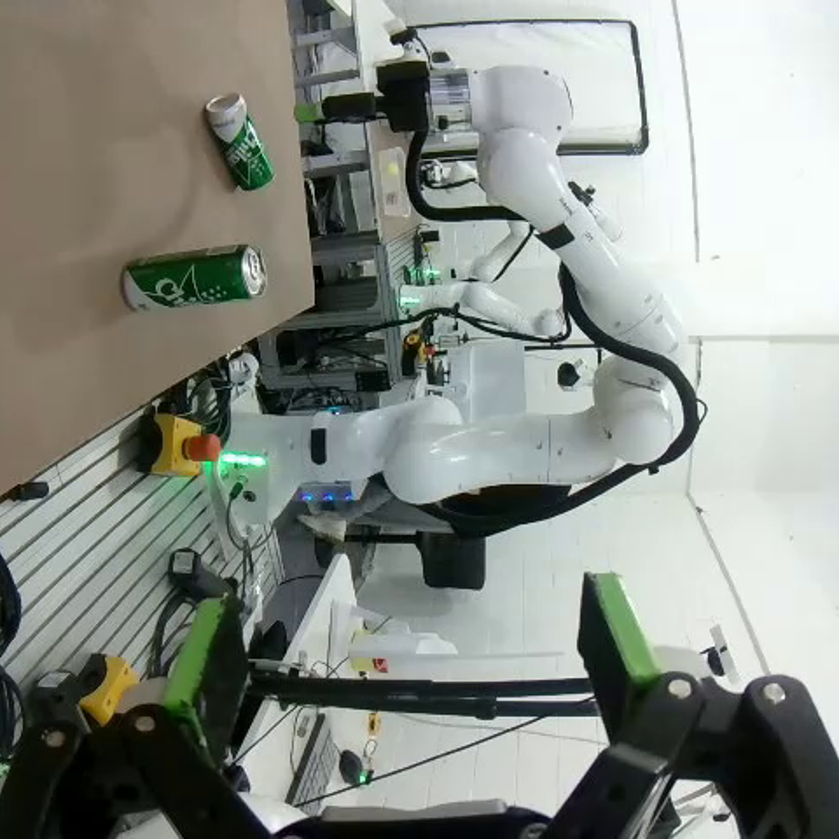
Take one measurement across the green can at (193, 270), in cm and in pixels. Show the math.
Real span ≈ 4.7 cm
Edge pixels: (191, 252), (197, 303)
Apparent span = √((197 - 191)² + (303 - 252)²) = 51 px
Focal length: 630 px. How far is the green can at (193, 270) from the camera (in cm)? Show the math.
Depth = focal length × real span / apparent span = 630 × 4.7 / 51 = 58.1 cm
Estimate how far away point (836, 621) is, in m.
2.806
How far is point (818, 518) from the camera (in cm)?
372.2
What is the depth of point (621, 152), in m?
3.719
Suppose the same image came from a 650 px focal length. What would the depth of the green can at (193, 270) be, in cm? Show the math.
Depth = focal length × real span / apparent span = 650 × 4.7 / 51 = 59.9 cm
